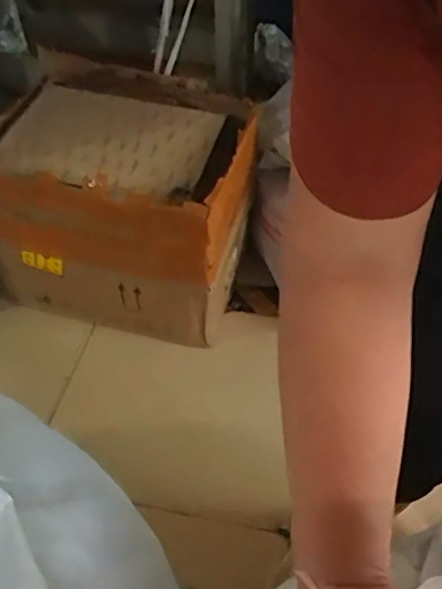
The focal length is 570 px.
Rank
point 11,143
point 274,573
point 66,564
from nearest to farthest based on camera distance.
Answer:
point 66,564, point 274,573, point 11,143

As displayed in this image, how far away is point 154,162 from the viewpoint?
1.187 metres

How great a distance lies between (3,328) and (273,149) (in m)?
0.755

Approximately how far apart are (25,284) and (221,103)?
1.954 feet

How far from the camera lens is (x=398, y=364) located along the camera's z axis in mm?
366

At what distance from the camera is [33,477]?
0.530 metres

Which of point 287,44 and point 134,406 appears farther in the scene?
point 287,44

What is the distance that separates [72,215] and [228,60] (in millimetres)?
694

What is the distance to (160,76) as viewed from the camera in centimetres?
134.3

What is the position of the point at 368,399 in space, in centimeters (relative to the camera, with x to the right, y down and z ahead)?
(9.5, 6.7, 36.2)

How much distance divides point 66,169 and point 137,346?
394 millimetres

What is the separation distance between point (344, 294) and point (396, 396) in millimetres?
77

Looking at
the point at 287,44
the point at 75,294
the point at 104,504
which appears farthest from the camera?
the point at 287,44

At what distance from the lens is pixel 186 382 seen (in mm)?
1247

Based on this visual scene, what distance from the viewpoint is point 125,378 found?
1.202m

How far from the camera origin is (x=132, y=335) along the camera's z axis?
1.261m

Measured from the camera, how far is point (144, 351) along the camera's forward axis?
124.8 cm

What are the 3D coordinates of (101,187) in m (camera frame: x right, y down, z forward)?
(-0.223, -0.197, 1.077)

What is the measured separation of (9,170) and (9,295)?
13.48 inches

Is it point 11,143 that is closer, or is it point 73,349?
point 11,143

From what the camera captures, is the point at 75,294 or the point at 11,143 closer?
the point at 11,143

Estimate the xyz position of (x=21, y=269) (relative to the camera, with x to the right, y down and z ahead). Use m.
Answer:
(-0.421, -0.052, 1.212)

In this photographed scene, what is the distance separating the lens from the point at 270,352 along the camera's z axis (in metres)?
1.323
